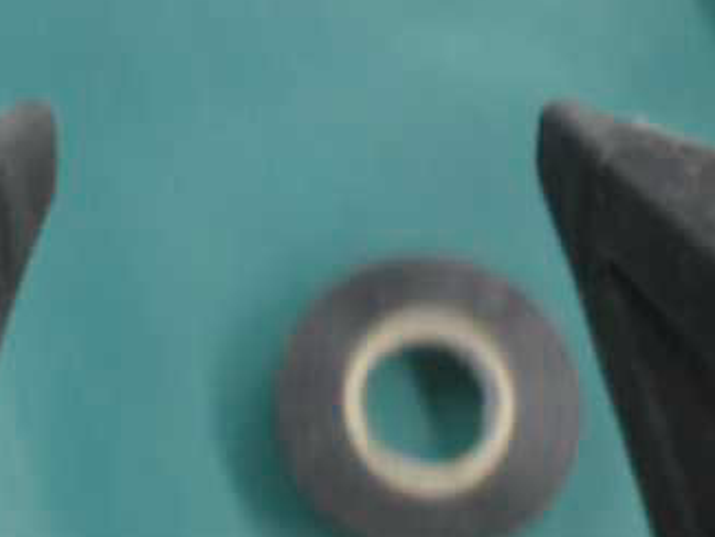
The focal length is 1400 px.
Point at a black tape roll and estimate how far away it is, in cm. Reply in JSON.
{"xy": [388, 496], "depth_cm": 29.7}
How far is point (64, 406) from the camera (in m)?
0.318
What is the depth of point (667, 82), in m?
0.347
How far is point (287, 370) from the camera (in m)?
0.305
